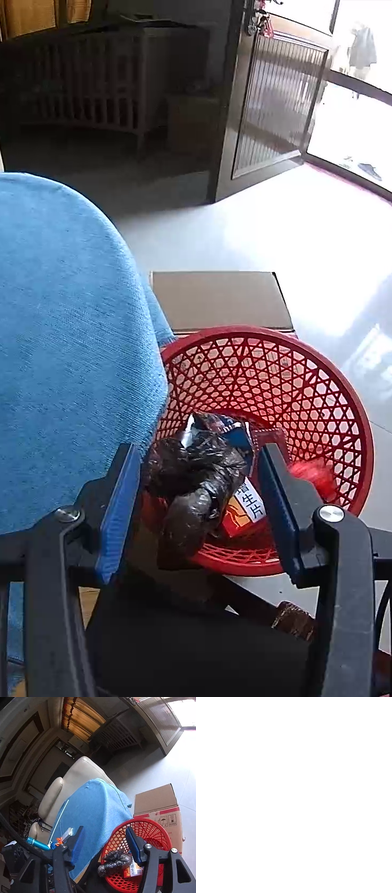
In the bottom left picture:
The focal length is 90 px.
Question: In this picture, how far from the camera is the black bag at (x=116, y=861)?
Answer: Around 8.6 inches.

Question: Camera-to-cardboard box at (x=155, y=799) range?
Answer: Around 14.9 inches.

Question: Is the basket at (x=148, y=822) less than 20 inches from the camera?
Answer: Yes.

Question: Pick the nearer of the point at (x=123, y=874) and the point at (x=123, y=784).
Answer: The point at (x=123, y=874).

Question: How far is the black bag at (x=116, y=861) from the point at (x=83, y=831)?
Answer: Around 7.9 inches.

Question: distance camera the point at (x=49, y=741)
Answer: Around 148.5 inches.

